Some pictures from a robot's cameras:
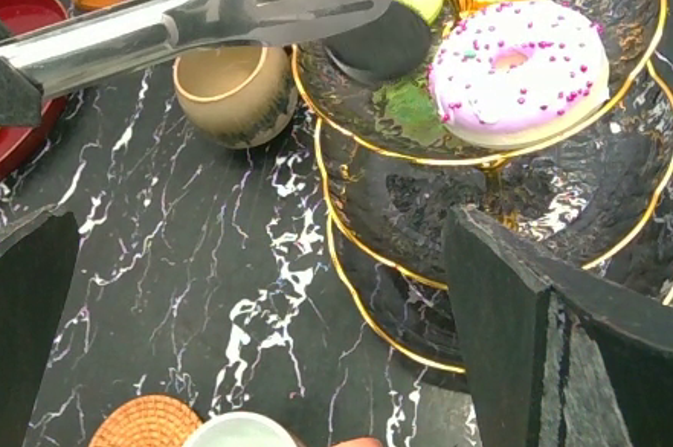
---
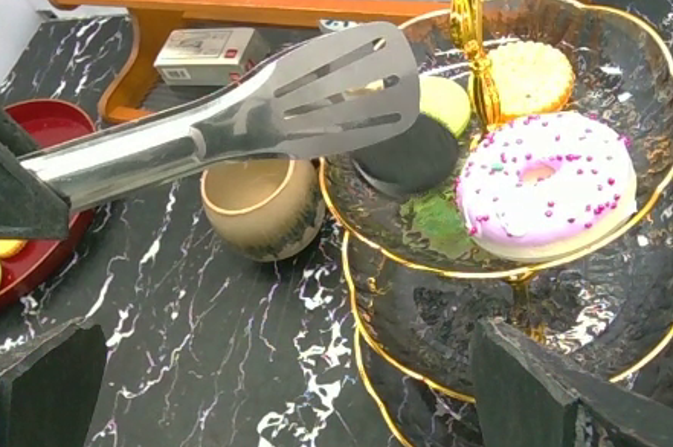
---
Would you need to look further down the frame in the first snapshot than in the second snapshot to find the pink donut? No
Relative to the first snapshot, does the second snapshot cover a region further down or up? Up
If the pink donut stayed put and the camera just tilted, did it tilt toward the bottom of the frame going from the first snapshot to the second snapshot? No
